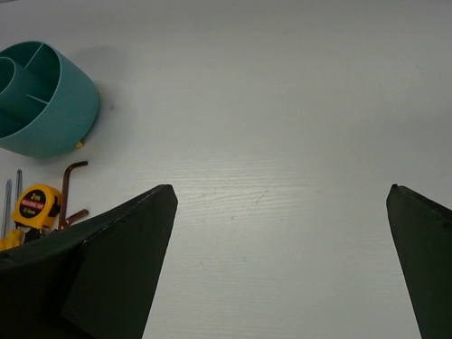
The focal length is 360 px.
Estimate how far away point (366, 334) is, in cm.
35.5
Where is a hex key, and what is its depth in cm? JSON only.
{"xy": [66, 186], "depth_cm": 49.4}
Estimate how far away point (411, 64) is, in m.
0.457
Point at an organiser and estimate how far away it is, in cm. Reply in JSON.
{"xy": [38, 104], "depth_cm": 46.4}
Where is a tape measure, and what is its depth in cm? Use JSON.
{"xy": [34, 203], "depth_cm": 47.1}
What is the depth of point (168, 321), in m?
0.399
